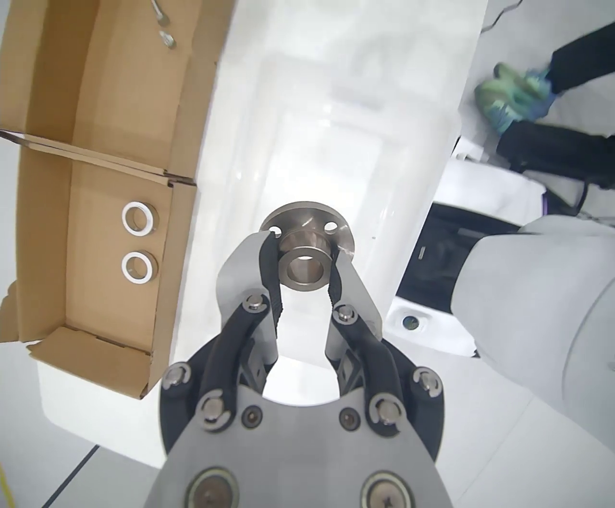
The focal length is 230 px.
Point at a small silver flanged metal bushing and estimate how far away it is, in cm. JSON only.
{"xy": [310, 230], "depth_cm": 12.4}
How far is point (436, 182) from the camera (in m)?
0.31
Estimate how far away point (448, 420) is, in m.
1.04
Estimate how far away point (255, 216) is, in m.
0.33
